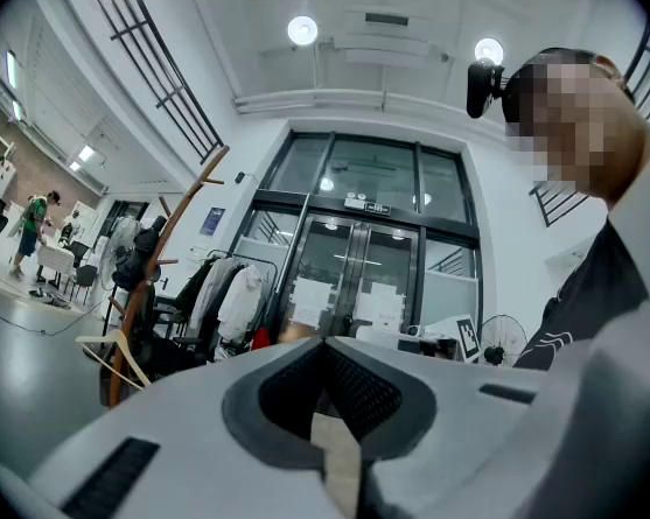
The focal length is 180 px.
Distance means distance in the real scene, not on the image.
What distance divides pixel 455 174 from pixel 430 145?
0.746 m

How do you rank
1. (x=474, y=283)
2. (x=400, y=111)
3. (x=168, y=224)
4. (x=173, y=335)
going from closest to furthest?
1. (x=168, y=224)
2. (x=173, y=335)
3. (x=474, y=283)
4. (x=400, y=111)

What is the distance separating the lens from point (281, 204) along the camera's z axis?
8.163 ft

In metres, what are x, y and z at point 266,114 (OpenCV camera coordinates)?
(-1.209, -3.054, 2.946)

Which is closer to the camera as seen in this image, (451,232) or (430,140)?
(451,232)

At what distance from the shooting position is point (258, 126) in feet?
9.392

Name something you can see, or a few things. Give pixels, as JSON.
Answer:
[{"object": "stand", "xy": [135, 296]}]

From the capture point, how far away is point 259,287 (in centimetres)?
191.8

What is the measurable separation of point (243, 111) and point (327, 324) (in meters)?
4.394

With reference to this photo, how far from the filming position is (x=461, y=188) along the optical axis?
2542 mm

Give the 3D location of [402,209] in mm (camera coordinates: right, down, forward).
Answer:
(1054, -679, 2249)

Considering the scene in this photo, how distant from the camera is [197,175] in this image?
7.594 feet

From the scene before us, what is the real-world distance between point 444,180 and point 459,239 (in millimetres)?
1225

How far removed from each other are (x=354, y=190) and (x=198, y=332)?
2857 mm

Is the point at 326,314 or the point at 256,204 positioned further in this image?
the point at 256,204

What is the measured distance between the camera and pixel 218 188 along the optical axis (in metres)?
2.389

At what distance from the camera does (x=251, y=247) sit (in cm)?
234.2

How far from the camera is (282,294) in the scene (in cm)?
209.7
